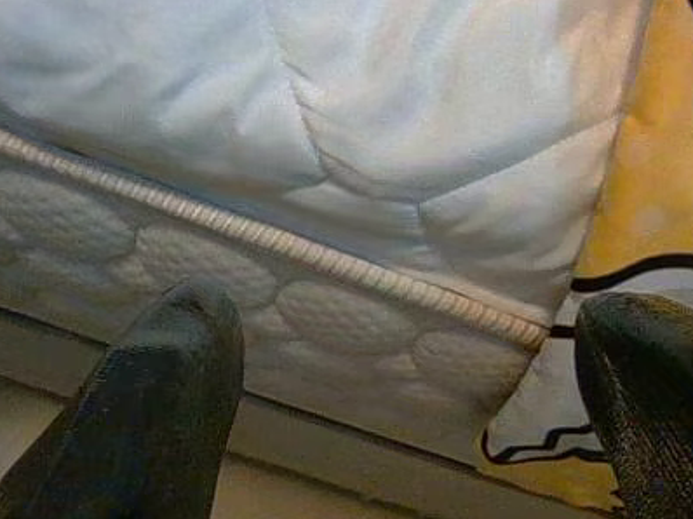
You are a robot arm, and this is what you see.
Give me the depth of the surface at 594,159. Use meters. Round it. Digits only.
0.25
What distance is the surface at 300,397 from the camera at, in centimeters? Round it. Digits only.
44
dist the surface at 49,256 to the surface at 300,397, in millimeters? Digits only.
170
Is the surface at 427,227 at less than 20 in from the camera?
Yes.
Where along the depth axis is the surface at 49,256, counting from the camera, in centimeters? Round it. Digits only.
38
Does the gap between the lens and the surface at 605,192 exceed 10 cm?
Yes.
